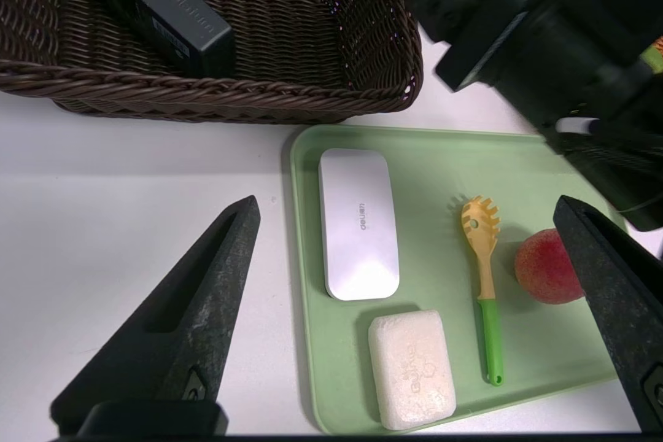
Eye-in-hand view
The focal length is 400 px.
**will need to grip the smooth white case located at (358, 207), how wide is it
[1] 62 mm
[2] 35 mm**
1

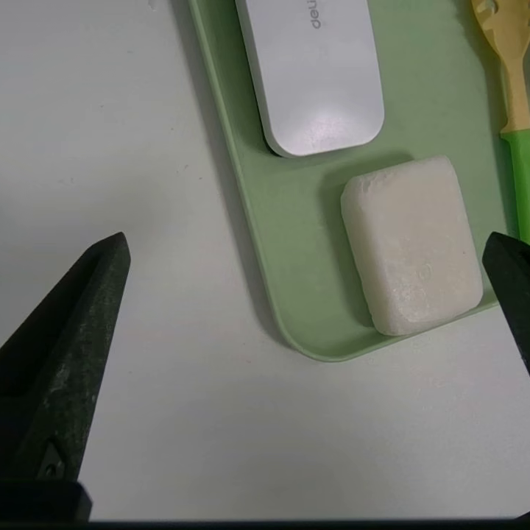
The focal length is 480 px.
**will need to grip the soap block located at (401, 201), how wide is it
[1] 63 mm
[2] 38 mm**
1

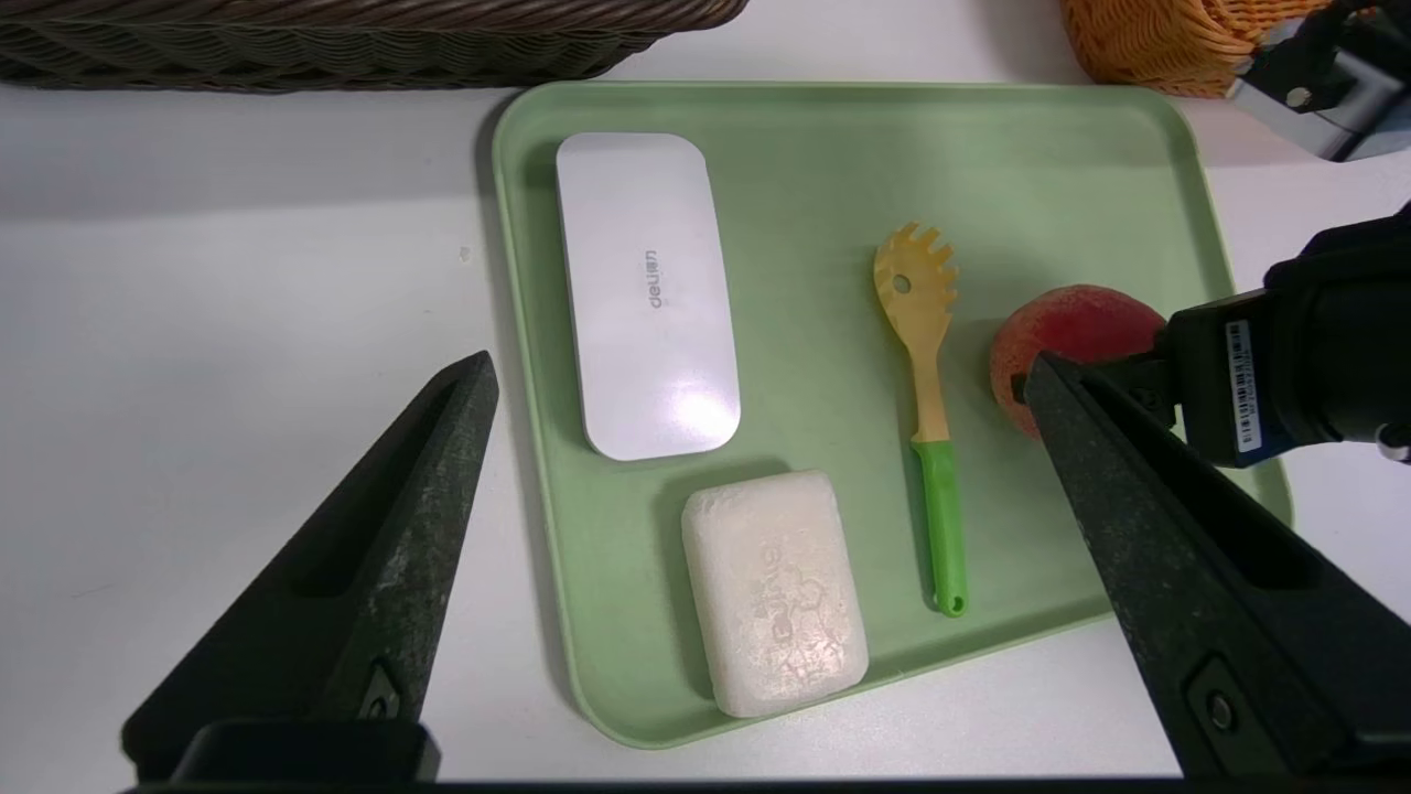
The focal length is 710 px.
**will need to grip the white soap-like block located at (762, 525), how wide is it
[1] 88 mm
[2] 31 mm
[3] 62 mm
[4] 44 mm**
3

